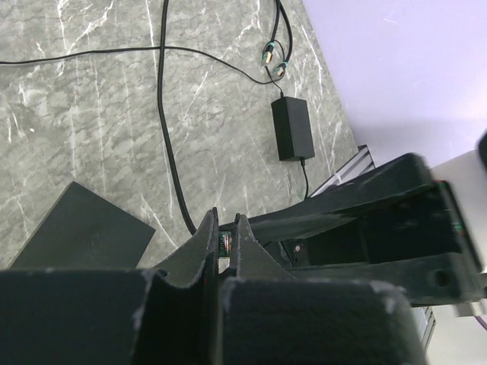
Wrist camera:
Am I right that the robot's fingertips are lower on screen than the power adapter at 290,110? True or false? True.
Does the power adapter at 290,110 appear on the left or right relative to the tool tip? Right.
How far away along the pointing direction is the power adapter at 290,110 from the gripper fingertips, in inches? 13.1 inches.
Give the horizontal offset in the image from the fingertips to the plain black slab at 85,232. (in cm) 14.8 centimetres to the left.
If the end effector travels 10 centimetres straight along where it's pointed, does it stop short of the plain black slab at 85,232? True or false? False.
